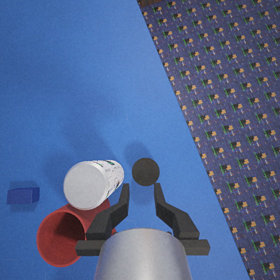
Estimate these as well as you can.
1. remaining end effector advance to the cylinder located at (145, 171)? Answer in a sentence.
Along the gripper's pointing direction, the cylinder located at (145, 171) lies ahead of the fingertips by 0.10 m.
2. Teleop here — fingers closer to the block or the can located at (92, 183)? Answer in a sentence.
Out of the block and the can located at (92, 183), the TCP is closer to the can.
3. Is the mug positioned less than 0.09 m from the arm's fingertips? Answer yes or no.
no
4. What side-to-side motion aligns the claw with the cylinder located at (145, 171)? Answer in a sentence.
Compared with the fingertips, the cylinder located at (145, 171) sits off to the side by 0.01 m to the right.
